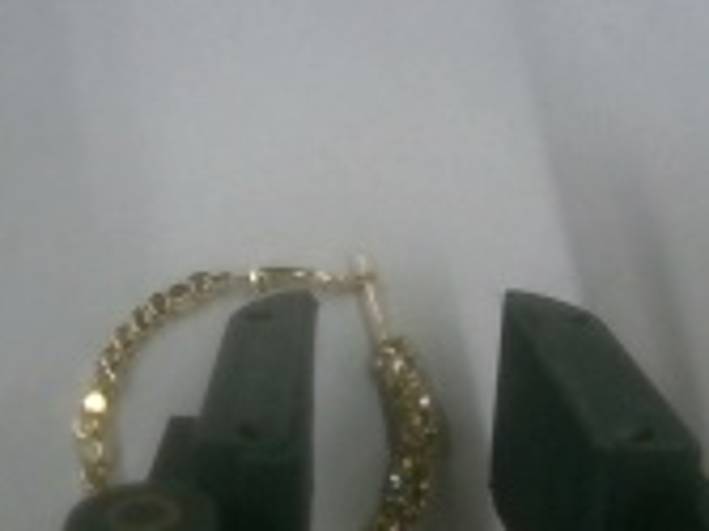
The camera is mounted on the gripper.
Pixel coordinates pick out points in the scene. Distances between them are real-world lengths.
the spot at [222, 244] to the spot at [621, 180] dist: 5.6 centimeters
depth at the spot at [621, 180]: 12.9 centimeters
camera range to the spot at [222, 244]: 12.0 centimeters
